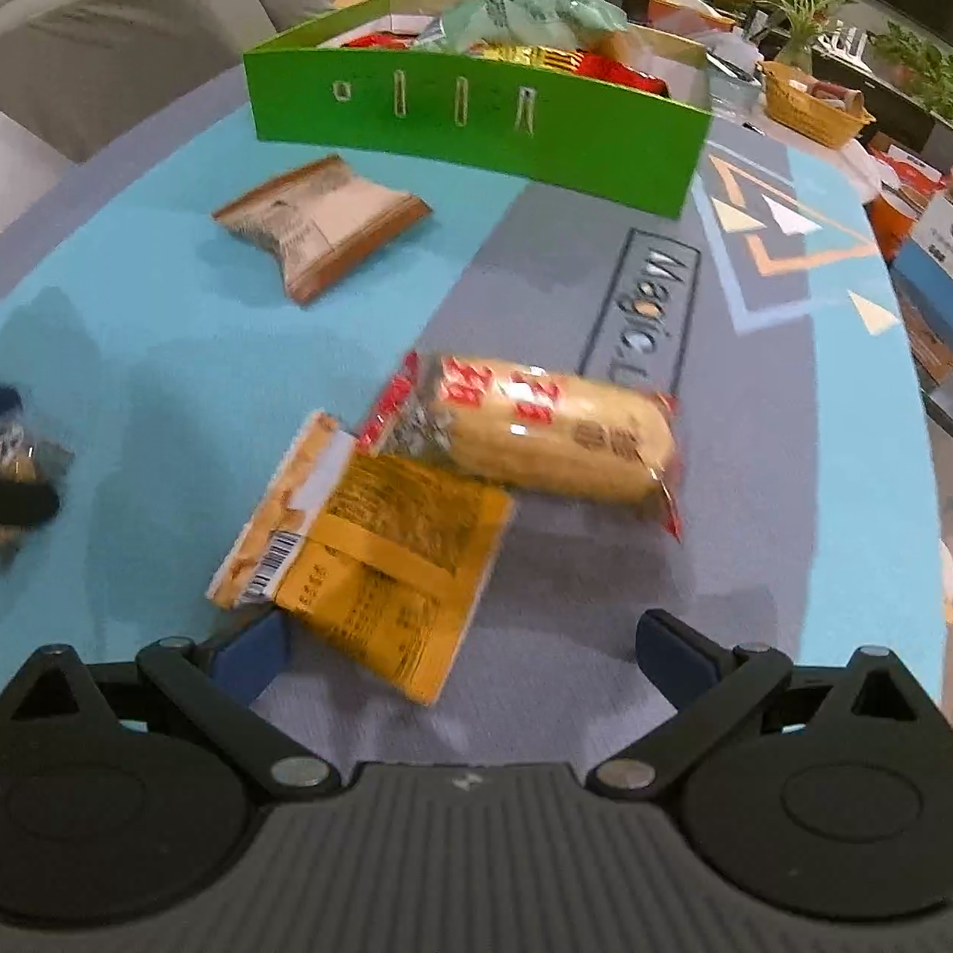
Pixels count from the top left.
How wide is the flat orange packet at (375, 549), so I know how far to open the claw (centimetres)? Probably around 6.7 centimetres.
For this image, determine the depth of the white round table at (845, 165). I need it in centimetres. 57.6 centimetres, roughly.
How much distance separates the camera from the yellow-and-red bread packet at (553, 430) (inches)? The camera is 6.1 inches from the yellow-and-red bread packet at (553, 430).
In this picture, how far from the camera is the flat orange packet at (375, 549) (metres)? Estimated at 0.146 metres.
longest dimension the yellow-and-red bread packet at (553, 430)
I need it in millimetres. Maybe 83 millimetres.
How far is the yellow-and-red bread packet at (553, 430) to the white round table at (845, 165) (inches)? approx 32.3 inches
